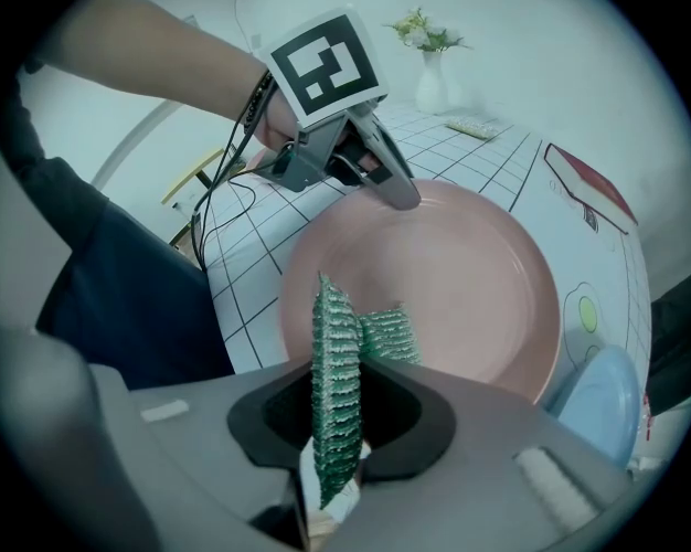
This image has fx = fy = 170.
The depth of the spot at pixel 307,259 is 161 millimeters.
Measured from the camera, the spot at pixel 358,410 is 67 millimeters away.
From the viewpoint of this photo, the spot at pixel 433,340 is 125 millimeters away.
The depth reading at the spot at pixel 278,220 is 234 millimeters.
